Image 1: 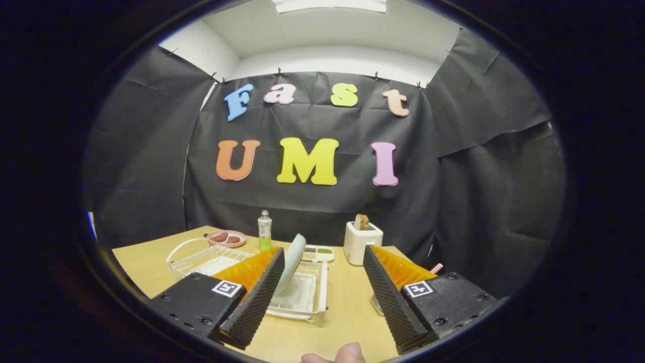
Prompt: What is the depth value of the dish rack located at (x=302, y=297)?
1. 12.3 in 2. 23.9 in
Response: 1. 12.3 in

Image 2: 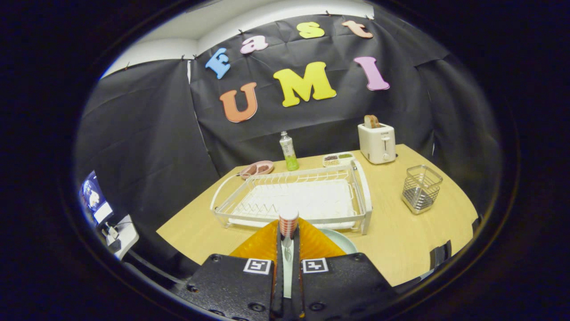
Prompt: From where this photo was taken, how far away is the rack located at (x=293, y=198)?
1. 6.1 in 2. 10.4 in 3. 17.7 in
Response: 3. 17.7 in

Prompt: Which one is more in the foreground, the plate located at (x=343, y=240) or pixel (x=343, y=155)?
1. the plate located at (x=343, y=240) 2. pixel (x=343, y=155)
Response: 1. the plate located at (x=343, y=240)

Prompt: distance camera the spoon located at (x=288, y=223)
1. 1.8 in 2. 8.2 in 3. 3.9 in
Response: 3. 3.9 in

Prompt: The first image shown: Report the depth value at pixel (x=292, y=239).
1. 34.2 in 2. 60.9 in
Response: 1. 34.2 in

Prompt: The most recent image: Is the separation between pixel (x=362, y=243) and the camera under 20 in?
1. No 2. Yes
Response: 2. Yes

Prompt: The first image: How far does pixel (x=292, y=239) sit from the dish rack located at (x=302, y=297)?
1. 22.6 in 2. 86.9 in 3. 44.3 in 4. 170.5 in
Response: 1. 22.6 in

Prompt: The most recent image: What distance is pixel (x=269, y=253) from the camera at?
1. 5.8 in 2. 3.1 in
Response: 2. 3.1 in

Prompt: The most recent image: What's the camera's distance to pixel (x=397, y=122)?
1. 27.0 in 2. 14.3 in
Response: 1. 27.0 in

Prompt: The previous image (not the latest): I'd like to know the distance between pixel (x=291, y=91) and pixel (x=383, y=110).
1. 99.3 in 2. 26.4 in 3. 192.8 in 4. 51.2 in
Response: 2. 26.4 in

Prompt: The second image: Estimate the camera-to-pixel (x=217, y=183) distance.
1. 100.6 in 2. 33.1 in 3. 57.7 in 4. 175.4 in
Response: 2. 33.1 in

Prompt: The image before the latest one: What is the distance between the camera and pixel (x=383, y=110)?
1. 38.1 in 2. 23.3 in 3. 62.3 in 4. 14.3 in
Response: 1. 38.1 in

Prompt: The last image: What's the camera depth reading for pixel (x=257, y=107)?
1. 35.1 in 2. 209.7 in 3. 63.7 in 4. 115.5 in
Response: 1. 35.1 in

